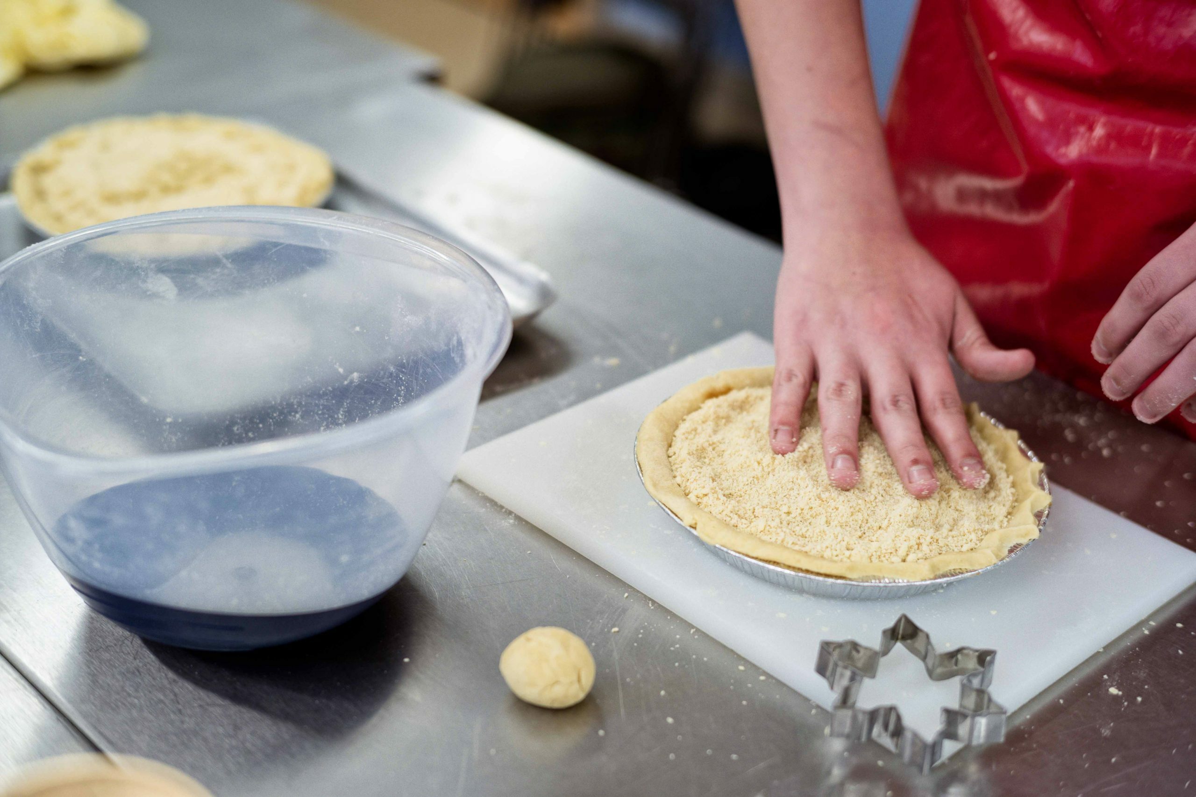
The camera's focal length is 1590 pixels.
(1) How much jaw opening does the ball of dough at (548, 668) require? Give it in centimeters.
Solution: Approx. 4.6 centimetres.
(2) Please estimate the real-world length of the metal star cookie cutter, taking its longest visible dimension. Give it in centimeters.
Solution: Approx. 9.1 centimetres.
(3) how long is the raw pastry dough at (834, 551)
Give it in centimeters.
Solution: Approx. 21.4 centimetres.
